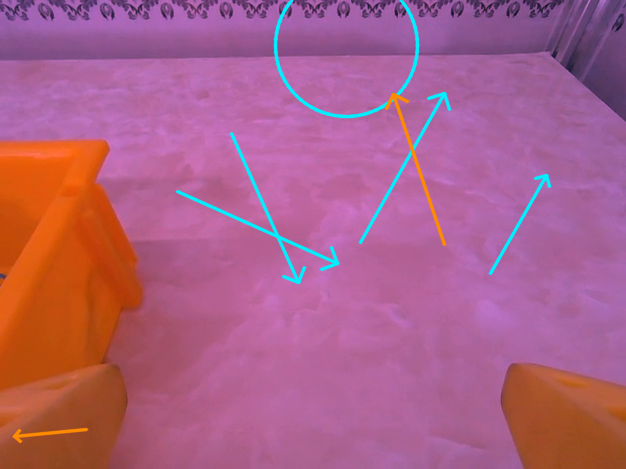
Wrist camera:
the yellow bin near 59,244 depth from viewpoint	5.1 in.
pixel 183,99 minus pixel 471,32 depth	-2.7 in.
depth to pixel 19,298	4.4 in.
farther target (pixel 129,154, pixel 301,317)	Pixel 129,154.
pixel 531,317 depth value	7.7 in.
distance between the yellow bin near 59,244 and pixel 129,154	7.1 in.
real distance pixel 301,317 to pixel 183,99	9.9 in.
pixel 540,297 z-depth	8.1 in.
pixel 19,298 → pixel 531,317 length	8.6 in.
